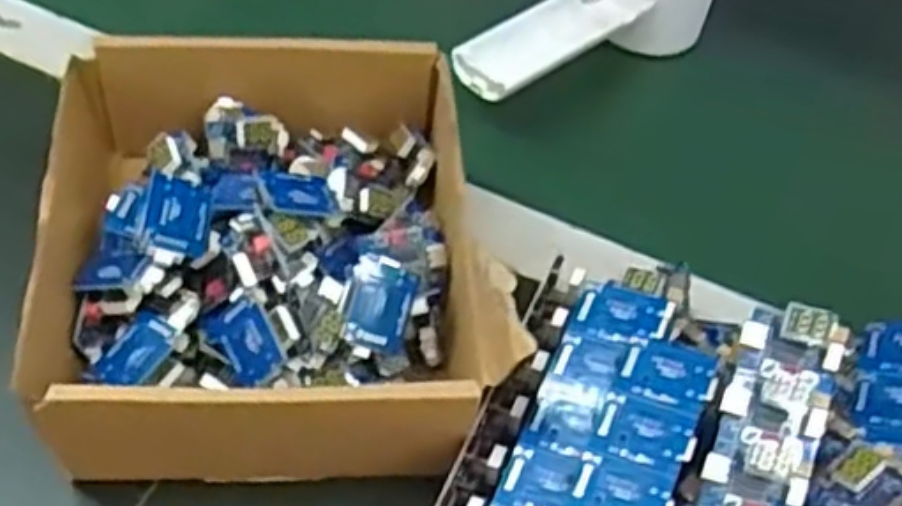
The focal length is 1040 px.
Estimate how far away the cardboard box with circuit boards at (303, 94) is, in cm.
36.7
